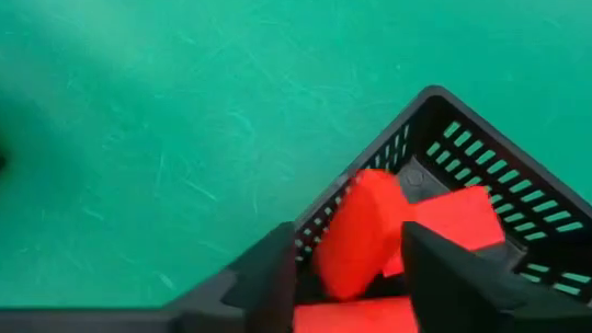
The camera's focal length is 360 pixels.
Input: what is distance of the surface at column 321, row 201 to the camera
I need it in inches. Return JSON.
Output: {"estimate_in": 6.1}
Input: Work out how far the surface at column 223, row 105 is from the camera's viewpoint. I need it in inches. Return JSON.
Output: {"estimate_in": 9.1}
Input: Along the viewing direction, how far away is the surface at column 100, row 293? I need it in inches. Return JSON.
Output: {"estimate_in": 8.3}
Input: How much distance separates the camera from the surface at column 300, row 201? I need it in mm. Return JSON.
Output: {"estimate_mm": 210}
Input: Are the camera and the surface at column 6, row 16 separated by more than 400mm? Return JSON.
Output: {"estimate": false}
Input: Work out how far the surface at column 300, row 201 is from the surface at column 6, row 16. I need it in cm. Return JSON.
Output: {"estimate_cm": 25.6}
